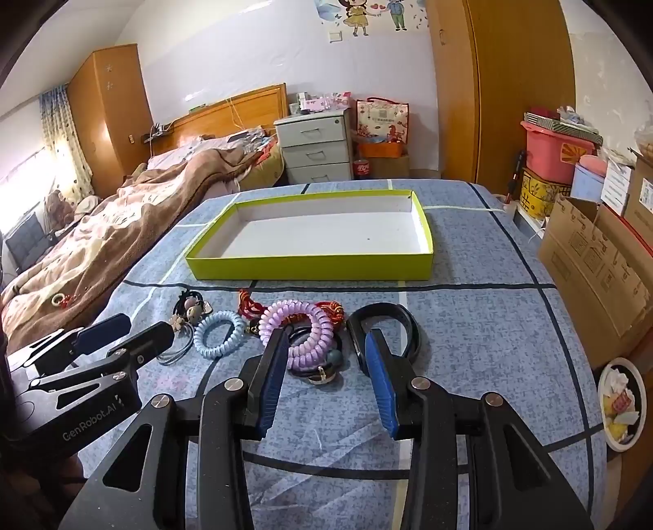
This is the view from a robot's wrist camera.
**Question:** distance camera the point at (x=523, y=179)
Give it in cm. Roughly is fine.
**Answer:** 76 cm

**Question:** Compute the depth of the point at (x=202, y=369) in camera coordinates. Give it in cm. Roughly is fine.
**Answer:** 19 cm

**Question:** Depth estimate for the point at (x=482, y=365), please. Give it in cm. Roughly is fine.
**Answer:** 15 cm

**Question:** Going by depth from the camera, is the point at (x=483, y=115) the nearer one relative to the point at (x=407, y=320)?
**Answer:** No

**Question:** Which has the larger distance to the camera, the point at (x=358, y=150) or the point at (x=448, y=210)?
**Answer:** The point at (x=358, y=150)

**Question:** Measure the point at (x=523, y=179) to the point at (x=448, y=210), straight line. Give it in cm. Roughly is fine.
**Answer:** 85 cm

